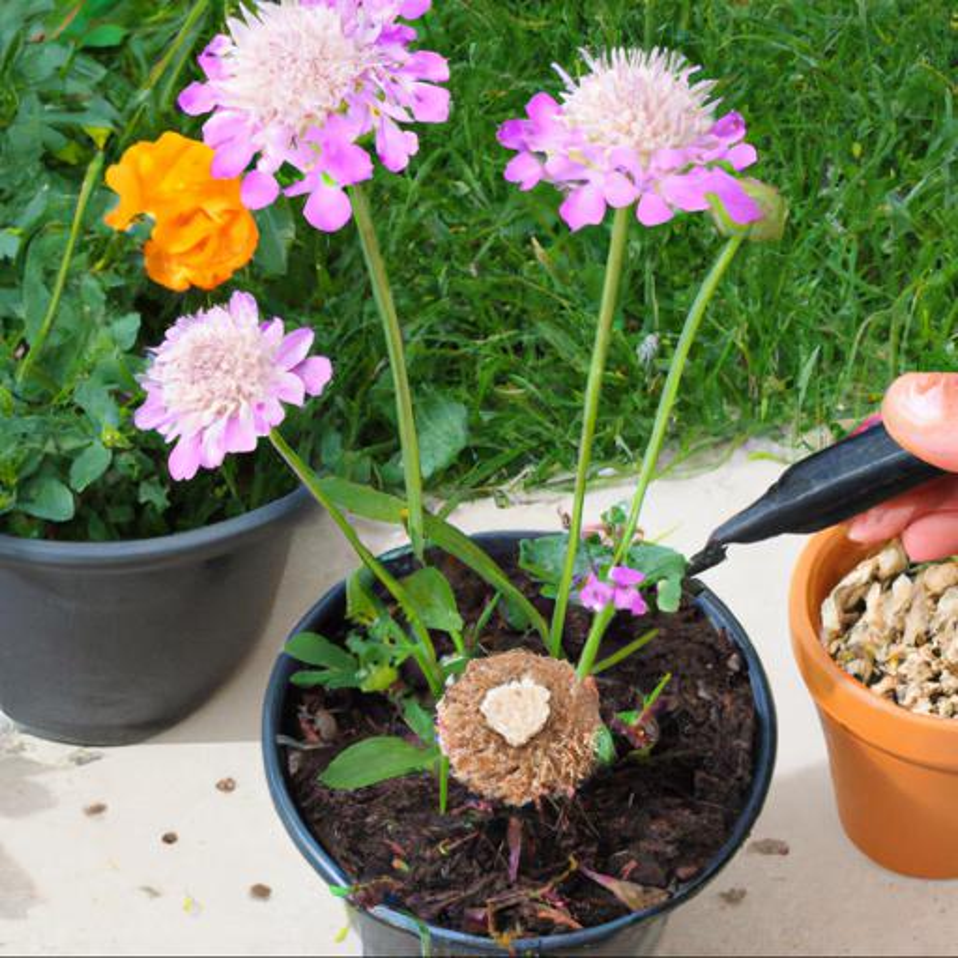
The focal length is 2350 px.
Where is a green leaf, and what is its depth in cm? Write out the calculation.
Location: (436, 536)
Edge pixels: (324, 478), (547, 625)
Size in the image = sqrt((547 - 324)**2 + (625 - 478)**2) = 267 px
Real size ~ 7.9 cm
Distance = focal length * real size / size in the image = 2350 * 7.9 / 267 = 69.5 cm
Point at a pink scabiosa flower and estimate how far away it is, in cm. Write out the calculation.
Location: (633, 143)
Edge pixels: (500, 128), (756, 156)
Size in the image = sqrt((756 - 500)**2 + (156 - 128)**2) = 258 px
Real size ~ 6.7 cm
Distance = focal length * real size / size in the image = 2350 * 6.7 / 258 = 61.0 cm
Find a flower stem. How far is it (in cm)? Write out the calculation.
Location: (590, 418)
Edge pixels: (552, 653), (627, 208)
Size in the image = sqrt((627 - 552)**2 + (653 - 208)**2) = 451 px
Real size ~ 12.0 cm
Distance = focal length * real size / size in the image = 2350 * 12.0 / 451 = 62.5 cm
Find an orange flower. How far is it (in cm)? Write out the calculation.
Location: (182, 212)
Edge pixels: (135, 145), (229, 277)
Size in the image = sqrt((229 - 135)**2 + (277 - 145)**2) = 162 px
Real size ~ 5.5 cm
Distance = focal length * real size / size in the image = 2350 * 5.5 / 162 = 79.8 cm
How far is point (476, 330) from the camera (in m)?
1.048
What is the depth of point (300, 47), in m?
0.595
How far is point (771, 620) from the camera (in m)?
0.943
